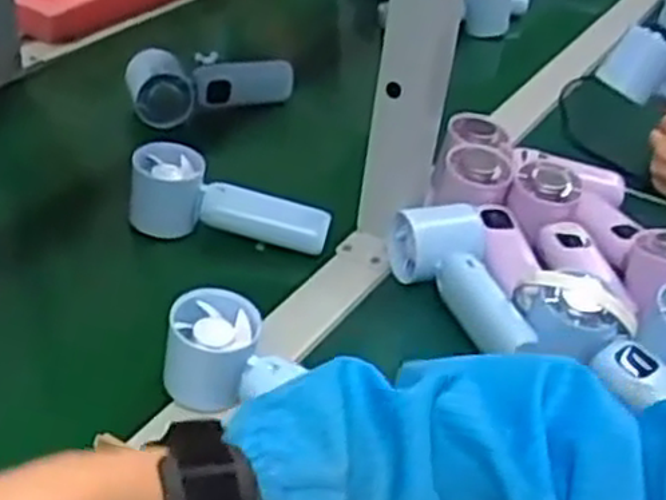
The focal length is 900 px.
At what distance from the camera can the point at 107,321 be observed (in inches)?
40.47

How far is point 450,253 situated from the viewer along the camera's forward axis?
65.0cm

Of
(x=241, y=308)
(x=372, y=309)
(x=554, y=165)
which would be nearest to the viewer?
(x=241, y=308)

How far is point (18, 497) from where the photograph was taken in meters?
0.29

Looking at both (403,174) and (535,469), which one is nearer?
(535,469)

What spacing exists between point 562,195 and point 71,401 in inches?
24.02

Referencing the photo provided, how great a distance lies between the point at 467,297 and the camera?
0.64m

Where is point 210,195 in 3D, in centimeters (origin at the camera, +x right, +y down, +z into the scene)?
(-9.5, -4.1, 69.7)

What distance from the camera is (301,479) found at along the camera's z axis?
33.1 cm

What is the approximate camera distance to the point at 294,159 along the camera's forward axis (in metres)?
1.34

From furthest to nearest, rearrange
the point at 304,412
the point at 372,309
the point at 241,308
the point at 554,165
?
the point at 554,165, the point at 372,309, the point at 241,308, the point at 304,412

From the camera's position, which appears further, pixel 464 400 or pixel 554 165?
pixel 554 165

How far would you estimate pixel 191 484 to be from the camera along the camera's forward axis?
0.32m

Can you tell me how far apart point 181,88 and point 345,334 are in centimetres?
32.7

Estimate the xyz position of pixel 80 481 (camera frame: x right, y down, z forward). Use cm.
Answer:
(-8.7, 8.0, 30.1)

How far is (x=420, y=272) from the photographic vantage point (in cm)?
66.8

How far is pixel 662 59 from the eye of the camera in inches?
32.52

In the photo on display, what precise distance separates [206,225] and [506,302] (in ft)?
0.79

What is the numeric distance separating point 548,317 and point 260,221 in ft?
0.78

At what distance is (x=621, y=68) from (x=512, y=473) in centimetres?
56.7

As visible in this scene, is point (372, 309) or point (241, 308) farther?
point (372, 309)

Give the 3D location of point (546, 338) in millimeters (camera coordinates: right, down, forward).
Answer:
(135, 57, 578)

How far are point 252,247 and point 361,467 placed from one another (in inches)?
14.48
